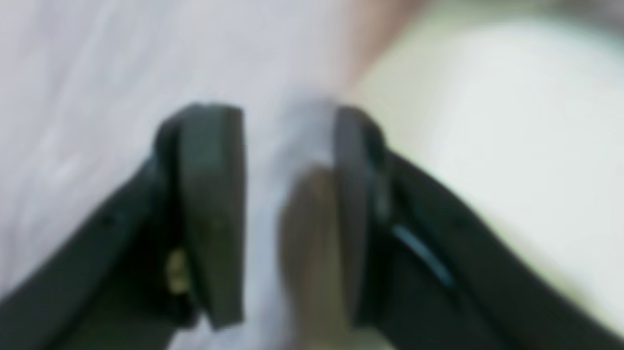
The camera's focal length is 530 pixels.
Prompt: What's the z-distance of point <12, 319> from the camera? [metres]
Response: ~0.062 metres

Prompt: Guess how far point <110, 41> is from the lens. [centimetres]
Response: ~17.2 centimetres

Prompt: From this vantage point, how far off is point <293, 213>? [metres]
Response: ~0.155 metres

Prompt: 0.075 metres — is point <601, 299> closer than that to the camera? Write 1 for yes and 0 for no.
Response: 0

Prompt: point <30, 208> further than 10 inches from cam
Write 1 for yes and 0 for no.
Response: 0

